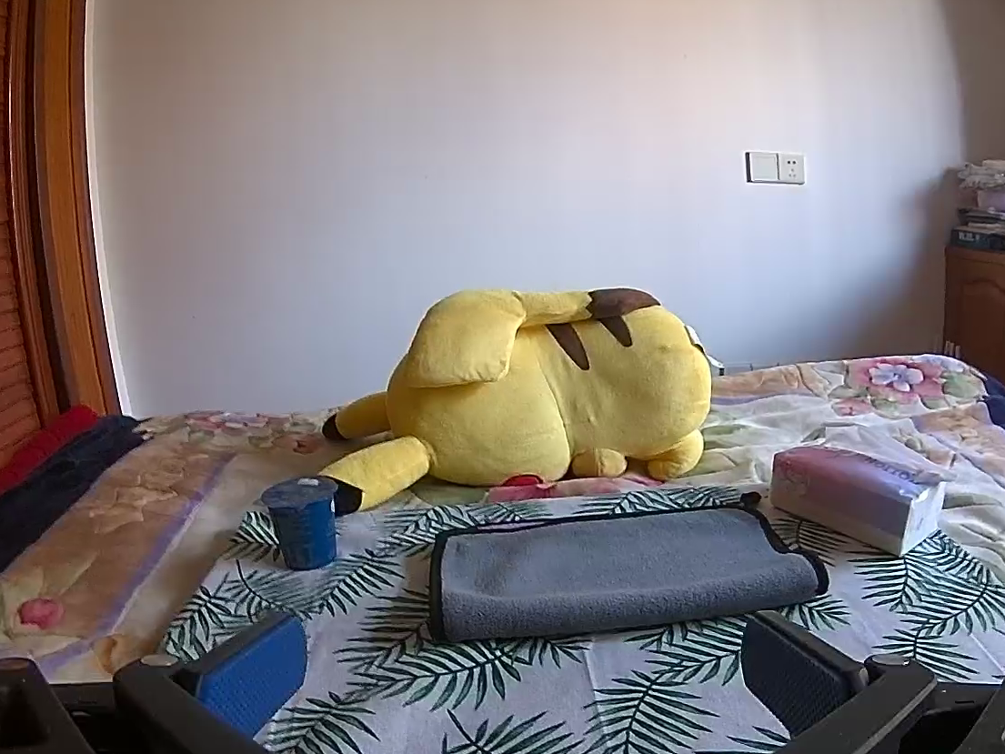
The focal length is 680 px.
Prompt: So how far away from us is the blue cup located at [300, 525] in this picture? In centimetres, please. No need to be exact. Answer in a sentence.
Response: From where the picture was taken, the blue cup located at [300, 525] is about 54cm away.

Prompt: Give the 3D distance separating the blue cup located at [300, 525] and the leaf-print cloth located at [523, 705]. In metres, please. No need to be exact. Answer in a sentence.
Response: The distance separating the blue cup located at [300, 525] and the leaf-print cloth located at [523, 705] is roughly 0.26m.

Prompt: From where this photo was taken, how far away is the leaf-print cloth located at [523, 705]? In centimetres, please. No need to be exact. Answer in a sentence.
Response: The leaf-print cloth located at [523, 705] lies at roughly 39cm from the camera.

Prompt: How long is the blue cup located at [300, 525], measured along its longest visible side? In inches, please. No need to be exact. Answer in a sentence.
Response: Measured along its longest side, the blue cup located at [300, 525] is about 3in.

